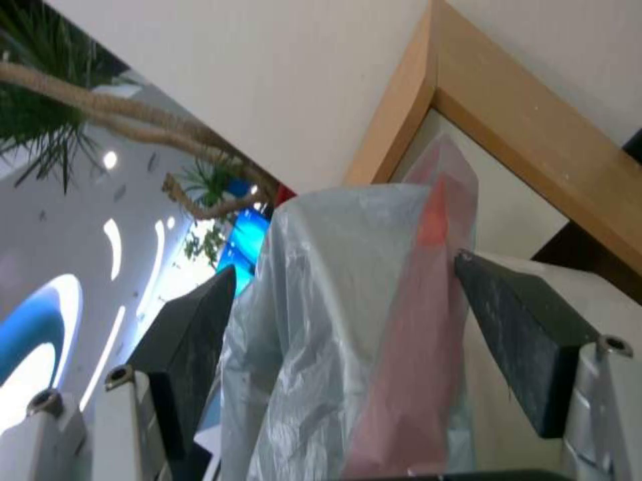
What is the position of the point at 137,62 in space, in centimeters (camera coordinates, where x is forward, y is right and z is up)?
(72.8, -41.6, 30.3)

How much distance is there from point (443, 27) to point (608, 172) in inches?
8.95

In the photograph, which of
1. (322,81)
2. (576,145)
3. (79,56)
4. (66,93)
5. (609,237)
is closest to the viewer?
(609,237)

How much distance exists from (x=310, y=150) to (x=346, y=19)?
0.695 ft

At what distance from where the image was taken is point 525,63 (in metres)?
0.520

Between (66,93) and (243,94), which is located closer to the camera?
(243,94)

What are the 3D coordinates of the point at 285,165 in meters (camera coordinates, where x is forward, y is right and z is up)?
(0.745, -0.081, 0.130)

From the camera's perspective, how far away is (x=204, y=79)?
0.707m

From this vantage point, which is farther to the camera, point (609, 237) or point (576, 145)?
point (576, 145)

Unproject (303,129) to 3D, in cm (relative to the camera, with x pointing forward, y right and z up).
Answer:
(69.2, -3.9, 17.8)

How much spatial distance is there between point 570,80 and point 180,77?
74.6 cm

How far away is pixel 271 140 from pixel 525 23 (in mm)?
491

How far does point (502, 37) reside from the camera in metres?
0.514

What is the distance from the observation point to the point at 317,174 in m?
0.732

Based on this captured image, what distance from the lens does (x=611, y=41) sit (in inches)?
18.85

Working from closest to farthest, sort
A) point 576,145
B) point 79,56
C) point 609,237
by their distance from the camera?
point 609,237 < point 576,145 < point 79,56

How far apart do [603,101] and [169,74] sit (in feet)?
2.715

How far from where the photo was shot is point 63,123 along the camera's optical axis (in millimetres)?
1284

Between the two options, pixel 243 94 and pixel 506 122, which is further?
pixel 243 94

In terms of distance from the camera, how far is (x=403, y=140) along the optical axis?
268 millimetres

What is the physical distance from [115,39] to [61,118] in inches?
31.00

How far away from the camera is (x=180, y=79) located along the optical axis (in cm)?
72.5

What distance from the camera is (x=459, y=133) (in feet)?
0.876
